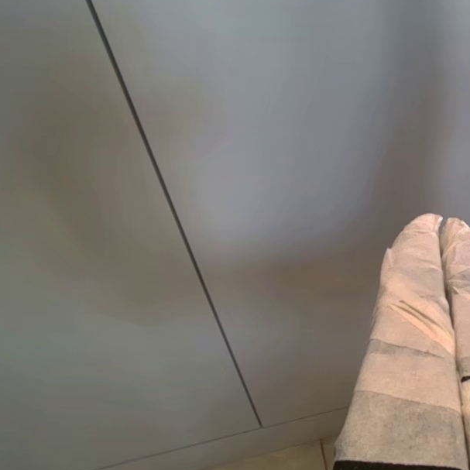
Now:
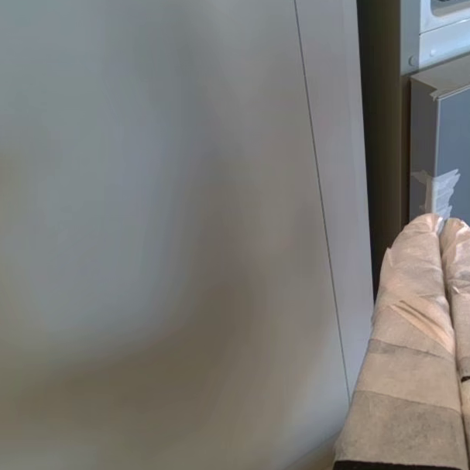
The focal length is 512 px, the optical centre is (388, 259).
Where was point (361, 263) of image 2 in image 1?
out of view
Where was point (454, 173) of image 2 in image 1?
out of view
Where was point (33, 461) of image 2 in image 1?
[257, 293]
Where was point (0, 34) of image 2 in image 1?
out of view
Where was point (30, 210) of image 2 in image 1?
[326, 93]
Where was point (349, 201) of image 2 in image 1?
out of view
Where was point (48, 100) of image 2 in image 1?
[366, 11]
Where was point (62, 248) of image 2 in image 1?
[334, 129]
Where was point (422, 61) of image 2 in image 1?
out of view
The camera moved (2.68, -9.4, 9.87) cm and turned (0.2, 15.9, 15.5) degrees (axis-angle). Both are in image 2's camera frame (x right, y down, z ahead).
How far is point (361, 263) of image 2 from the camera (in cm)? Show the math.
Same point in image 1: out of view, so can't triangulate
Estimated depth ≈ 73.5 cm
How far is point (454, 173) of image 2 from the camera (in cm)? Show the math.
Same point in image 1: out of view, so can't triangulate
Estimated depth ≈ 61.1 cm
